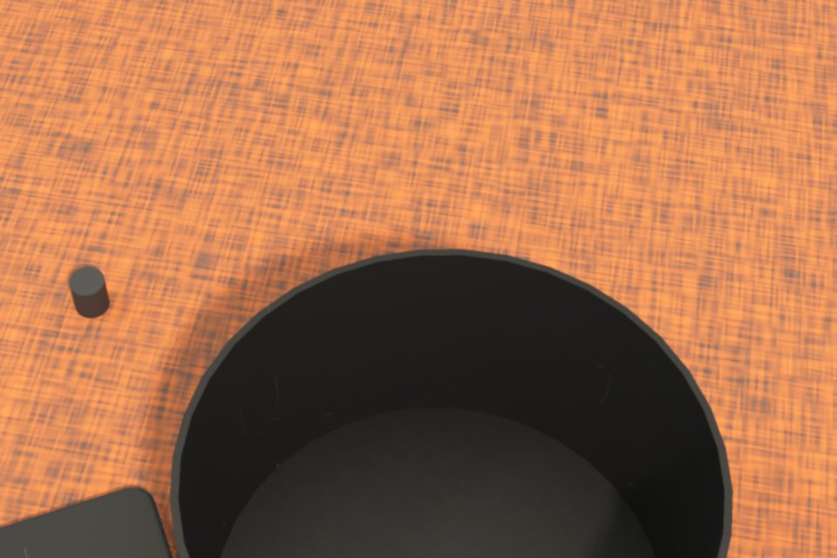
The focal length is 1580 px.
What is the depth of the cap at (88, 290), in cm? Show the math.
Actual span ~ 2.4 cm
Edges: (83, 268), (95, 317)
Apparent span = sqrt((95 - 83)**2 + (317 - 268)**2) = 50 px
Distance = focal length * actual span / apparent span = 1580 * 2.4 / 50 = 75.8 cm
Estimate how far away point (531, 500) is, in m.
0.682
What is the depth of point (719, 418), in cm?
71.4
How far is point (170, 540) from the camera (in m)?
0.671
